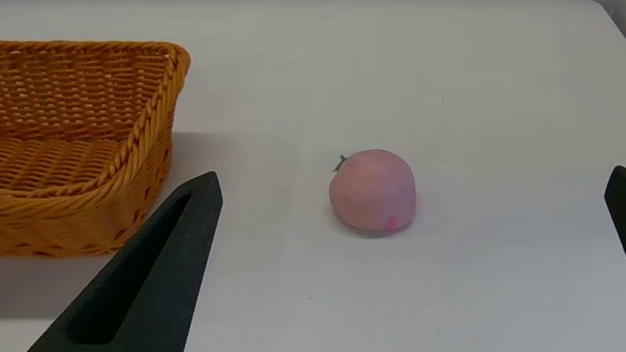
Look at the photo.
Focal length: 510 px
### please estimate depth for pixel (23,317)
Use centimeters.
Estimated at 31.8cm.

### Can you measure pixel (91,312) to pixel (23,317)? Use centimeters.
approx 27.7cm

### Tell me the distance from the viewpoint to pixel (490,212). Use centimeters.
Approximately 34.8cm.

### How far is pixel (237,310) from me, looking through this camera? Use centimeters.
30.6cm.

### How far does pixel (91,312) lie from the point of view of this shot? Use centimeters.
Around 8.6cm.

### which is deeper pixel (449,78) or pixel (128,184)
Pixel (449,78), I'd say.

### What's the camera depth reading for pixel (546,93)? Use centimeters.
45.9cm, roughly.

